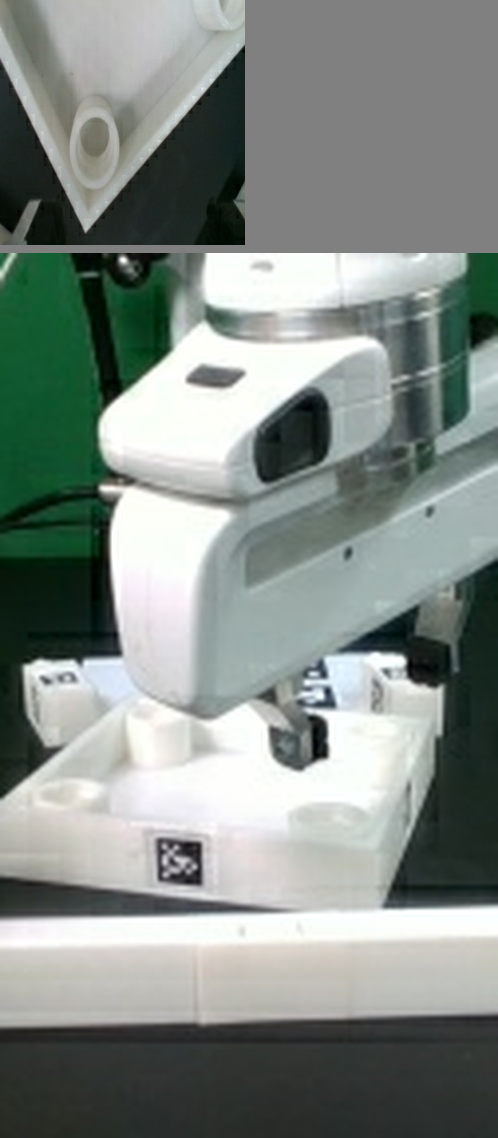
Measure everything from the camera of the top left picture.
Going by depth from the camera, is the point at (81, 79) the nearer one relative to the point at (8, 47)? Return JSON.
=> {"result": false}
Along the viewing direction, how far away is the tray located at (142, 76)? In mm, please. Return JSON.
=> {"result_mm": 144}
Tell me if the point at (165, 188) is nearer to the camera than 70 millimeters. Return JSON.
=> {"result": false}
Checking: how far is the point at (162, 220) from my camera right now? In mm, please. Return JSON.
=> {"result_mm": 171}
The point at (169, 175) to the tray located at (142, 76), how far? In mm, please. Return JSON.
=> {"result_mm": 61}
